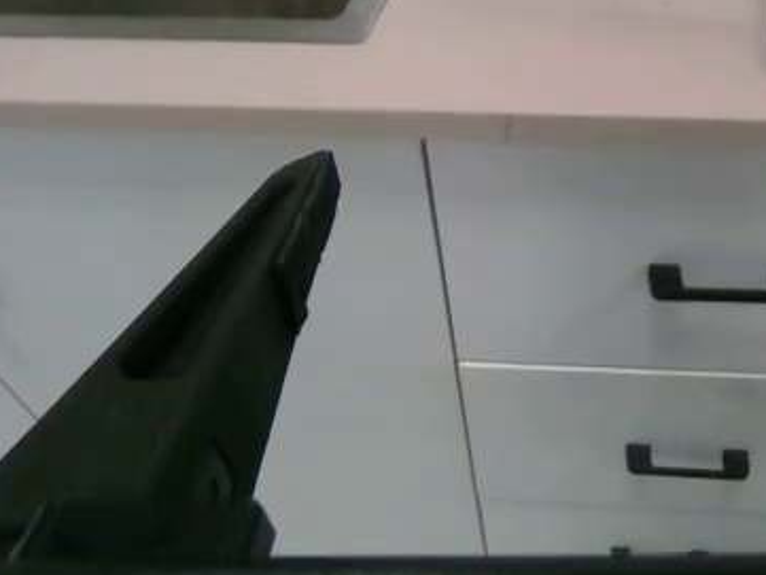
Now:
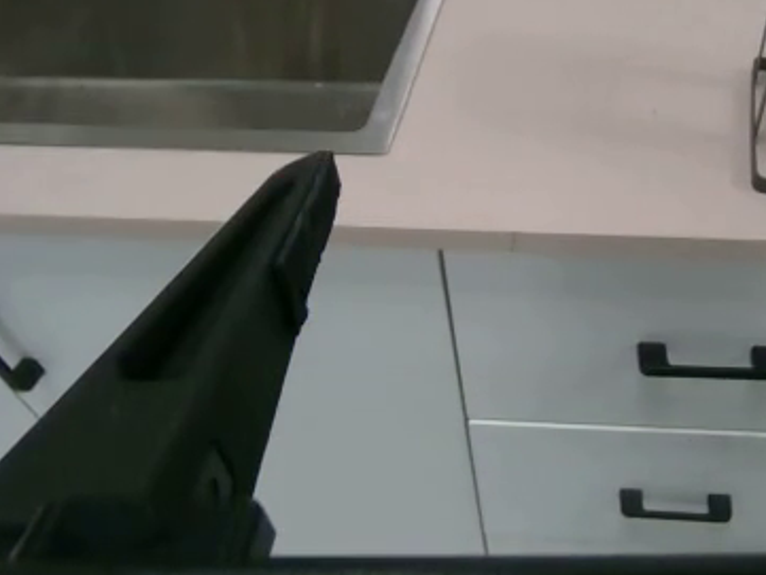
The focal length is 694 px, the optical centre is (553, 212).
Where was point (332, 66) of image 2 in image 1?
[316, 0]
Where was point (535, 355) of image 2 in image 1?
[534, 279]
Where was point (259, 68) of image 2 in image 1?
[239, 3]
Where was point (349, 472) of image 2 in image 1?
[331, 424]
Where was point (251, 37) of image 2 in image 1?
out of view
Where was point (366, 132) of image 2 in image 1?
[341, 21]
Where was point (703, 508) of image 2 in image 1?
[717, 464]
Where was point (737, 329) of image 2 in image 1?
[761, 245]
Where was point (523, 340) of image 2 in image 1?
[519, 260]
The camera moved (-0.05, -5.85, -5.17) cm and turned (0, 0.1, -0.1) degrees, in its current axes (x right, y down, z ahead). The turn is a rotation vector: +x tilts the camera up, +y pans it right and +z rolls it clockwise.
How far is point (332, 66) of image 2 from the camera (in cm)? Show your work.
Match in image 1: (316, 0)
Lens distortion: small
With the camera's turn undone = (316, 0) rotated by (0, -0.1, 0.1) degrees = (315, -1)
Shift in y = -1 - 66 = -67 px
Pixels from centre = -1 - 212 = -213 px
Depth = (focal length · move down - pixels from centre · move ahead) / shift = (694 · (-5.85) - (-213) · (-5.17)) / (-67) = (-4059.9 - 1101.21) / (-67) = -5161.11 / (-67) = 77.0 cm
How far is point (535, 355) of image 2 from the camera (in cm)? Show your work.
Match in image 1: (534, 279)
Lens distortion: small
With the camera's turn undone = (534, 279) rotated by (0, -0.1, 0.1) degrees = (533, 279)
Shift in y = 279 - 355 = -76 px
Pixels from centre = 279 - 212 = 67 px
Depth = (focal length · move down - pixels from centre · move ahead) / shift = (694 · (-5.85) - 67 · (-5.17)) / (-76) = (-4059.9 - (-346.39)) / (-76) = -3713.51 / (-76) = 48.9 cm
